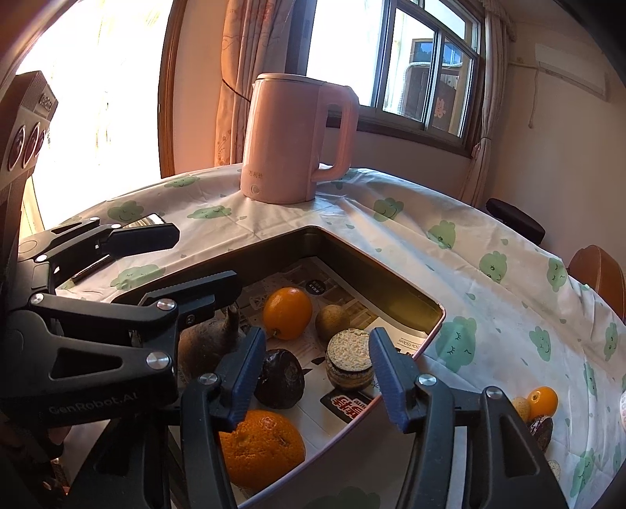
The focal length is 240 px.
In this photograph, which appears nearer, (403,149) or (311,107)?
(311,107)

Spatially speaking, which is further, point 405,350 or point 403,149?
point 403,149

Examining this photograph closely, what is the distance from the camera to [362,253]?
201 mm

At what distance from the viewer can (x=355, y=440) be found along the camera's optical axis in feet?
0.39

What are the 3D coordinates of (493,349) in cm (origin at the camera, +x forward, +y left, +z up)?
(17.9, -17.5, -7.8)

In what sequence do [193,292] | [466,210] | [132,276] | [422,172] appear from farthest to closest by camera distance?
[422,172] > [466,210] > [132,276] > [193,292]

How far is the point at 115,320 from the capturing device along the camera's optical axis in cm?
6.2

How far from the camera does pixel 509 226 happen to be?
1.41 meters

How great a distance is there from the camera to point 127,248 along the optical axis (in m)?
0.12

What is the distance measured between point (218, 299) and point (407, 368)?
9.1cm

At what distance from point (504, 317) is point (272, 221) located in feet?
1.08

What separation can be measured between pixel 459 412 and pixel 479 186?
7.823 feet

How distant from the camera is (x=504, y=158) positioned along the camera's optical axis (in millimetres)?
1604

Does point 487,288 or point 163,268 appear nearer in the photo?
point 163,268

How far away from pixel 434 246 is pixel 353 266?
0.519ft

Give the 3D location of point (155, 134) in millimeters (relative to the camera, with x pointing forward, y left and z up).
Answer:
(731, 678, 572)

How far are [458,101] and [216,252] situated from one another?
231.1 centimetres

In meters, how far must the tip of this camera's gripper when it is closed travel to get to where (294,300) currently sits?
0.04

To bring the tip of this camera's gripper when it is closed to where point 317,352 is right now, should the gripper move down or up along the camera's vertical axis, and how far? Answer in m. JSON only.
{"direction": "down", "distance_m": 0.024}

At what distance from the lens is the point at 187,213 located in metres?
0.33

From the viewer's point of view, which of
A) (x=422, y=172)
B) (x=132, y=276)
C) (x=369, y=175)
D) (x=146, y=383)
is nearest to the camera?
(x=146, y=383)

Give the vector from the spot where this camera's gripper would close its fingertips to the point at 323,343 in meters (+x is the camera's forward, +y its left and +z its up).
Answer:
(0.048, -0.005, -0.020)

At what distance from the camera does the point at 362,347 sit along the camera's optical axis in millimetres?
141

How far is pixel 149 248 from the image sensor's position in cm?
13.5

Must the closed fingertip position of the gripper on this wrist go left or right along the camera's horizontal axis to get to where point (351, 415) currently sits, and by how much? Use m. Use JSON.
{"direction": "right", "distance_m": 0.021}

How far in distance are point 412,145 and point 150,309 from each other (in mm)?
1707

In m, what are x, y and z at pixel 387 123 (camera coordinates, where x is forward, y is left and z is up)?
(1.230, -0.443, 0.894)
